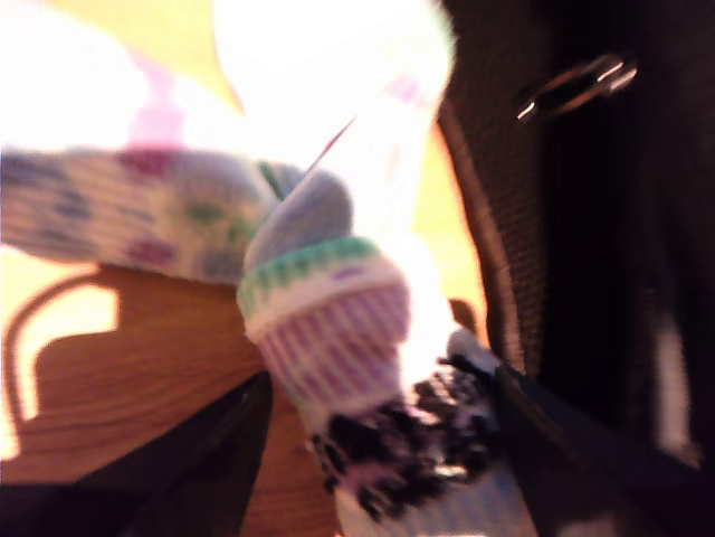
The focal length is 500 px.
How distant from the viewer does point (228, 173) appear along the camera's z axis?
144 millimetres

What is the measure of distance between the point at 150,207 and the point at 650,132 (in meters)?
0.149

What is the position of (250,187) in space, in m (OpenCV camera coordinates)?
(-0.033, -0.025, 0.146)

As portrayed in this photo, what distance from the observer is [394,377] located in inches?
4.49

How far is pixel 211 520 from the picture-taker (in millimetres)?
97

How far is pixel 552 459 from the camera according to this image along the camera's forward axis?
3.93 inches

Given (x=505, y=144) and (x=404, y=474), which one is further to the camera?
(x=505, y=144)

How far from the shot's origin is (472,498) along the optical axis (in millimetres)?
111

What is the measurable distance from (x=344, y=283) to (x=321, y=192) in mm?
28

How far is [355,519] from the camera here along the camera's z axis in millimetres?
116

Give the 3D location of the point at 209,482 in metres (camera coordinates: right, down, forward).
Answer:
(-0.029, 0.039, 0.096)

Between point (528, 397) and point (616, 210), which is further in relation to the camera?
point (616, 210)

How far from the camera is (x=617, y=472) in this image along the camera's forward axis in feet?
0.264

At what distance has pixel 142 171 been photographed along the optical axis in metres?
0.137

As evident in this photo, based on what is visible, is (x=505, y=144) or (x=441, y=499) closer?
(x=441, y=499)

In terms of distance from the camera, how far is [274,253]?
125mm

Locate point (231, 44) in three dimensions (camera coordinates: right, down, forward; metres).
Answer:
(-0.043, -0.074, 0.164)

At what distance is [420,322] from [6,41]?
0.438ft

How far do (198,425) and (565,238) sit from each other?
142mm

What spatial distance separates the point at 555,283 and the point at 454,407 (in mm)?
90

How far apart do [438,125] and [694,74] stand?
3.19 inches
